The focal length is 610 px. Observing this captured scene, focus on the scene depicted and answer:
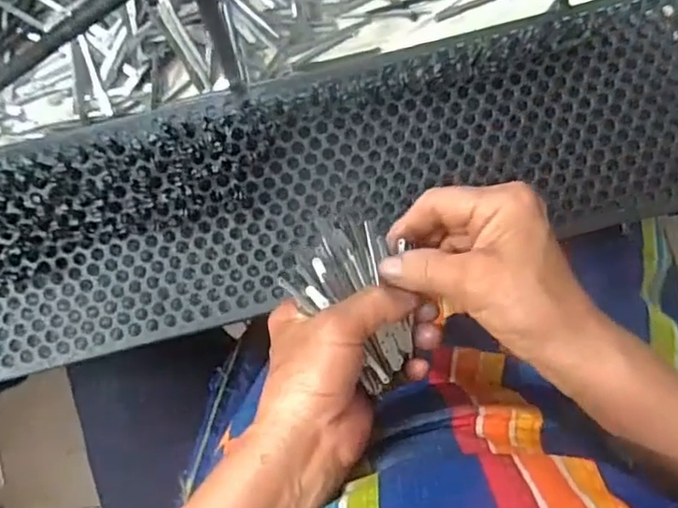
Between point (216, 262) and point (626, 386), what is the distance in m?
0.245

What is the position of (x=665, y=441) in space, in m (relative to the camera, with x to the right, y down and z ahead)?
(0.152, 0.088, 0.282)

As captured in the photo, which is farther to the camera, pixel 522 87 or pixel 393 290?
pixel 522 87

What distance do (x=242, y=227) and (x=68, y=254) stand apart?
0.113 m

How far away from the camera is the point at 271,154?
0.395m

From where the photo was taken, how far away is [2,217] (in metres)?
0.380

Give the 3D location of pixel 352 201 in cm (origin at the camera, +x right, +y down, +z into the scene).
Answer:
(0.8, -3.3, 39.6)

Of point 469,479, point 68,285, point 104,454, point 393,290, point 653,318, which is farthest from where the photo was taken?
point 104,454

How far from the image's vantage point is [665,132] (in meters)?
0.408

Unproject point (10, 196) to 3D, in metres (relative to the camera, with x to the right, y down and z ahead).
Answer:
(-0.207, -0.036, 0.380)

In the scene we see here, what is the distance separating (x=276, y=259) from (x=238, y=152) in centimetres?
7.3

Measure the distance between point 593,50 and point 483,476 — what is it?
11.37 inches

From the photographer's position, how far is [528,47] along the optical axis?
0.404 m

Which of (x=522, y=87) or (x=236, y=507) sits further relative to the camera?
(x=522, y=87)

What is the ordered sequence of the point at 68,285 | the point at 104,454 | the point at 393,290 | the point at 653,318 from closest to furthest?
the point at 393,290
the point at 68,285
the point at 653,318
the point at 104,454

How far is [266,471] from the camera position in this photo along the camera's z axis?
0.948 feet

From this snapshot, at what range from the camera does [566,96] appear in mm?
405

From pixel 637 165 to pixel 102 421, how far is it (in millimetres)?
444

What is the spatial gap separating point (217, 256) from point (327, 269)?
9.1cm

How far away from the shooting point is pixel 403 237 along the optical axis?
1.119ft

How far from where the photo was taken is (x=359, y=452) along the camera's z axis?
31.3cm

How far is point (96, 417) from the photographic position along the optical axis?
1.605 ft
